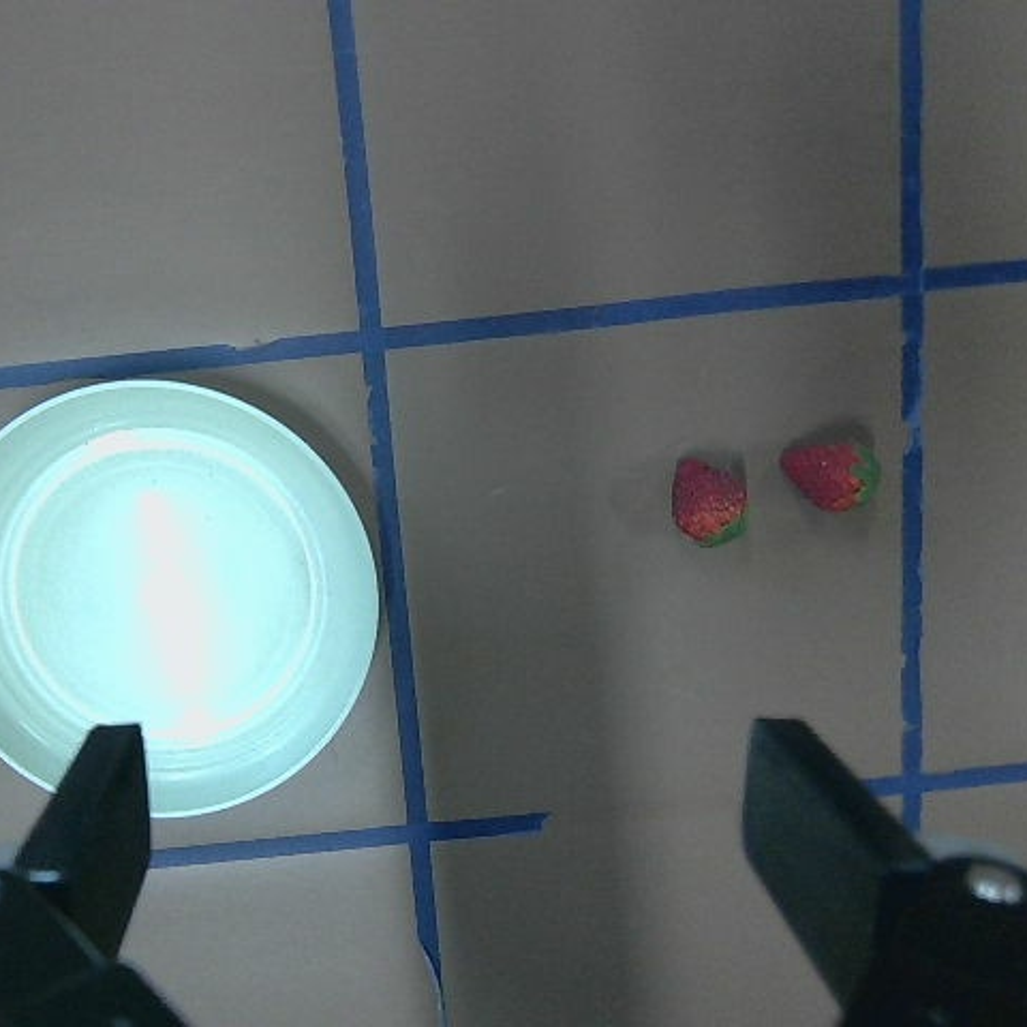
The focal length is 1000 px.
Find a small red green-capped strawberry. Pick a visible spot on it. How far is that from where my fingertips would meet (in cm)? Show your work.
Where the fingertips would meet: pixel (444, 752), depth ~ 15.9 cm
Small red green-capped strawberry: pixel (709, 493), depth ~ 43.2 cm
Forward = object depth - fingertip depth = 43.2 - 15.9 = 27.3 cm
Right of the fingertips ~ 13.4 cm
Down from the fingertips ~ -4.6 cm
Straight-line distance = sqrt(forward**2 + right**2 + down**2) = sqrt(27.3**2 + 13.4**2 + (-4.6)**2) = 30.8 cm
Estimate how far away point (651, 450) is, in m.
0.452
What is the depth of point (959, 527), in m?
0.460
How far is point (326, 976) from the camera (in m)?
0.500
